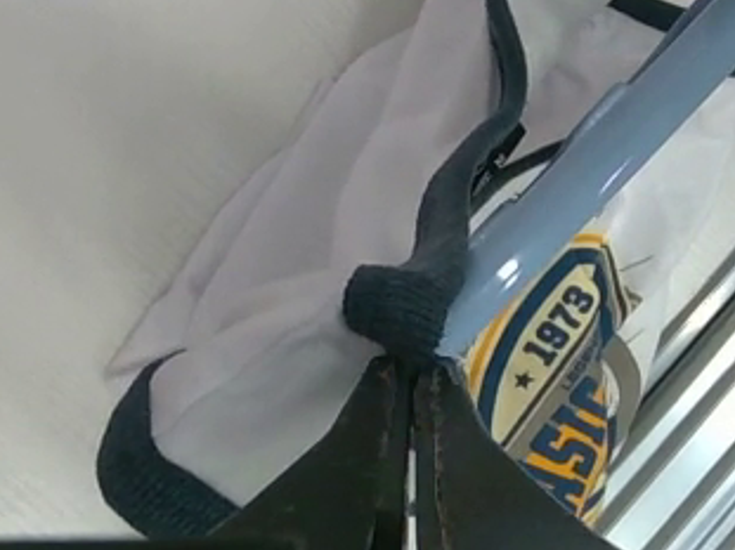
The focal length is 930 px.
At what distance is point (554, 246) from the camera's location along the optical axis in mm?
164

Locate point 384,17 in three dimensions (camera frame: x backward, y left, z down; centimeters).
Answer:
(-41.2, -0.8, -11.6)

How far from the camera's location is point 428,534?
0.078 m

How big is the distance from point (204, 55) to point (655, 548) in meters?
0.321

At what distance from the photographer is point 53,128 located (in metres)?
0.389

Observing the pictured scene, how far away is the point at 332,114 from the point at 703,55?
0.785 feet

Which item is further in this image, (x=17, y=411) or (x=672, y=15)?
(x=672, y=15)

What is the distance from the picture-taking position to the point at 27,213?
390 mm

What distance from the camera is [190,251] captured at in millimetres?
403

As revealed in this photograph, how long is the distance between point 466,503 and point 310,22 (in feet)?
1.146

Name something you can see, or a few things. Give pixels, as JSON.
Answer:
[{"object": "hanger", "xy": [584, 159]}]

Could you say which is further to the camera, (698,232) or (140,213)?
(698,232)

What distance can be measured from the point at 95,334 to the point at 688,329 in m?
0.282

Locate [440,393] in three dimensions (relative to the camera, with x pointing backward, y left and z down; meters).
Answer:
(-0.120, -0.010, 0.015)

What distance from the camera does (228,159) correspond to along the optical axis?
40.4 cm

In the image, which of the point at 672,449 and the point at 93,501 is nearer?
the point at 93,501

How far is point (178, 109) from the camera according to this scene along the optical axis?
39.8 centimetres

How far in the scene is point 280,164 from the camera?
1.320 ft
